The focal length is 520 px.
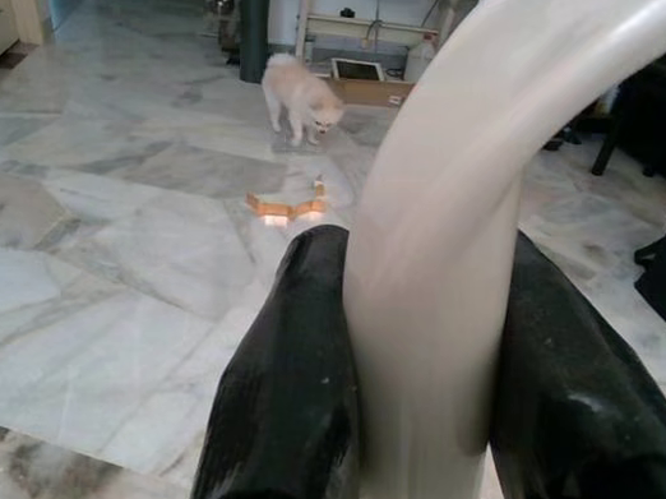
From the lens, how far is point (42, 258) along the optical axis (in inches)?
44.76

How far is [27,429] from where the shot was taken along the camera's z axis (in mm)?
813

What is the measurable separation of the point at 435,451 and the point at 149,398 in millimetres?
904

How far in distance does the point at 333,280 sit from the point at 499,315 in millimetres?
22

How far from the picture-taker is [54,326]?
982mm

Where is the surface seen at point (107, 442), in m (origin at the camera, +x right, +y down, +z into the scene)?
(-0.355, 0.304, 0.812)

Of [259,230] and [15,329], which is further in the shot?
[259,230]

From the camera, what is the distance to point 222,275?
1.167 m

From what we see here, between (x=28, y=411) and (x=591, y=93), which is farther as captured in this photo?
(x=28, y=411)

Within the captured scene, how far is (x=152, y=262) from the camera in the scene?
1173 millimetres

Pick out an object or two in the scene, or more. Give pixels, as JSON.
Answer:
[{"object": "cream dustpan handle", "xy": [473, 199]}]

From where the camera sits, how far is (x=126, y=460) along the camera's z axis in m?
0.792

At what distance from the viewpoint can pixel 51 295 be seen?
3.432ft

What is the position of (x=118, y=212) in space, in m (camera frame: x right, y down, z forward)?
(-0.544, -0.093, 1.313)

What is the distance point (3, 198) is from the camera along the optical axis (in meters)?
1.300

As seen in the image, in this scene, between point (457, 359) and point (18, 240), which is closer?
point (457, 359)
